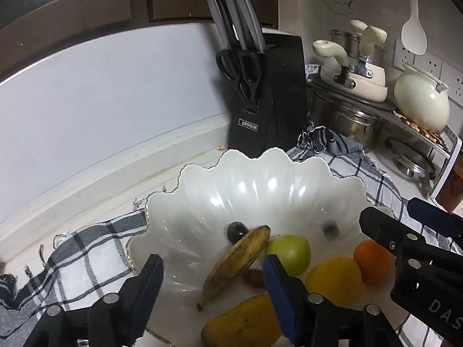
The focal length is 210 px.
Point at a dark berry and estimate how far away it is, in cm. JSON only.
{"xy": [237, 231], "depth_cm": 23.7}
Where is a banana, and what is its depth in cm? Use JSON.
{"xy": [236, 263], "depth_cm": 19.5}
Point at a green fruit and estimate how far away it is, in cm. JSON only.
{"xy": [290, 254], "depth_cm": 18.5}
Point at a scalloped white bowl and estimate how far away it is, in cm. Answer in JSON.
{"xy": [287, 178], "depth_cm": 27.0}
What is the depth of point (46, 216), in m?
0.26
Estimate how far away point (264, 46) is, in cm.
21.4
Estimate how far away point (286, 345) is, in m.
0.15
